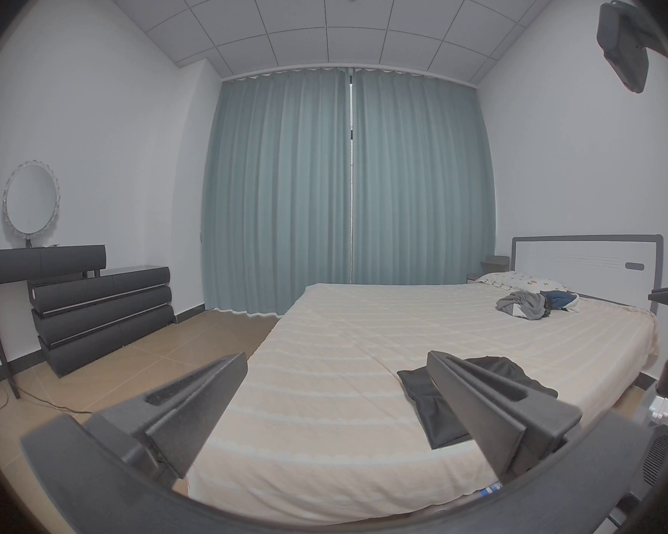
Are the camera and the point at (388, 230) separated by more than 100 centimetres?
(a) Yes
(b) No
(a) Yes
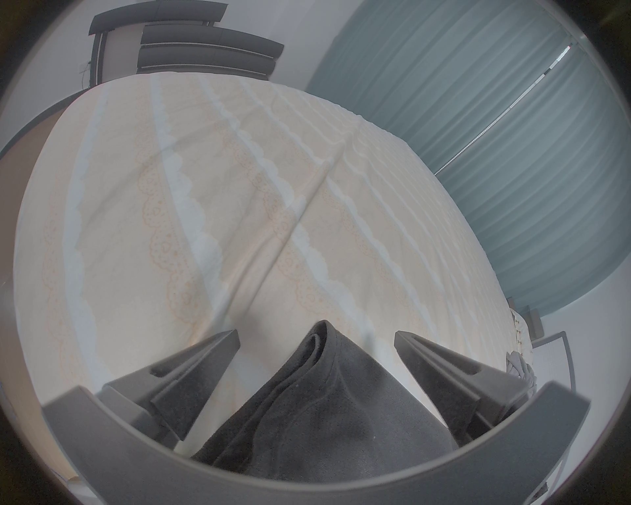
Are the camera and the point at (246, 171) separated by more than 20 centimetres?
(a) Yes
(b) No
(b) No
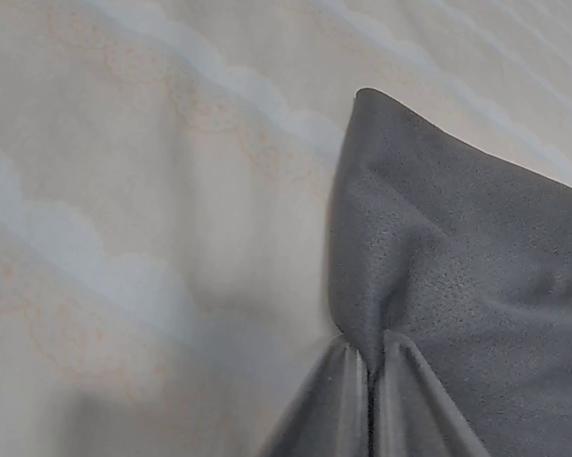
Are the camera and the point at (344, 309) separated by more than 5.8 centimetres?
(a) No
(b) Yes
(b) Yes
